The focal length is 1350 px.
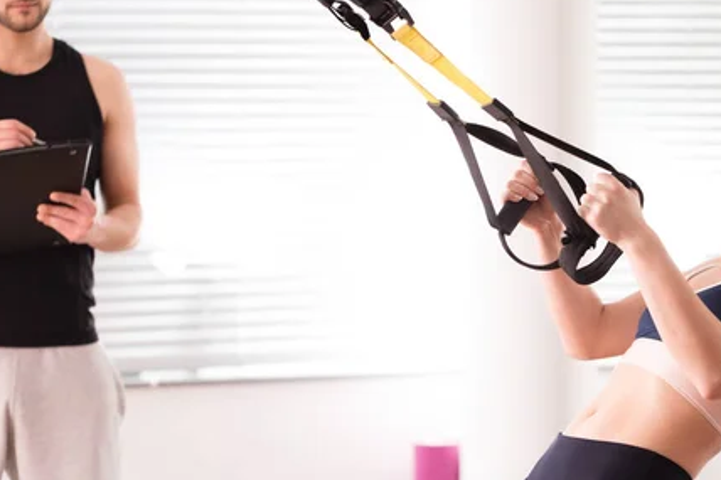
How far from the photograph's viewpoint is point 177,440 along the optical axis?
410cm

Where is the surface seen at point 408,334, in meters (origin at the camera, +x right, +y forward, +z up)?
(0.15, 4.29, -0.30)

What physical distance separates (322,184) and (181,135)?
18.1 inches

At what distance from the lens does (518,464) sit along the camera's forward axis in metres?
3.78

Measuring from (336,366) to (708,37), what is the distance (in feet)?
5.49

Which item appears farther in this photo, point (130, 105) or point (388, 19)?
point (130, 105)

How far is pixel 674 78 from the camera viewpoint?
3251 mm

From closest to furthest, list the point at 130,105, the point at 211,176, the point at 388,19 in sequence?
the point at 388,19 < the point at 130,105 < the point at 211,176

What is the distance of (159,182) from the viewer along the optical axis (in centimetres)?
413

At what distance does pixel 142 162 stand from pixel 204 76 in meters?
0.32

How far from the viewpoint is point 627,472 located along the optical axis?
1.83 metres

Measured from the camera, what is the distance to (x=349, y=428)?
13.9 feet

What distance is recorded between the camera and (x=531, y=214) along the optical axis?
2.04 m

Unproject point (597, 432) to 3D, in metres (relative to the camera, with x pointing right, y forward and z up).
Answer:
(0.34, 1.91, -0.27)

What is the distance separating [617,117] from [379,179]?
1.02 metres

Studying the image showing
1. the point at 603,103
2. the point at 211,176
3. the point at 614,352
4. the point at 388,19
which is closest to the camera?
the point at 388,19

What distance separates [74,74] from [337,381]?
5.75 ft

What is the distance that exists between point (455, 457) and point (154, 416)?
3.00ft

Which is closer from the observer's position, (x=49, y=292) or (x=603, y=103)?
(x=49, y=292)

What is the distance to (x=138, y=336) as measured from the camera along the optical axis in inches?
162

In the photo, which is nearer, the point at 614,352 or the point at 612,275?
the point at 614,352

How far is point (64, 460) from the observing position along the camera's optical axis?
8.52ft

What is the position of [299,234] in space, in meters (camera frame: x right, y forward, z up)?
(-0.19, 4.22, 0.02)
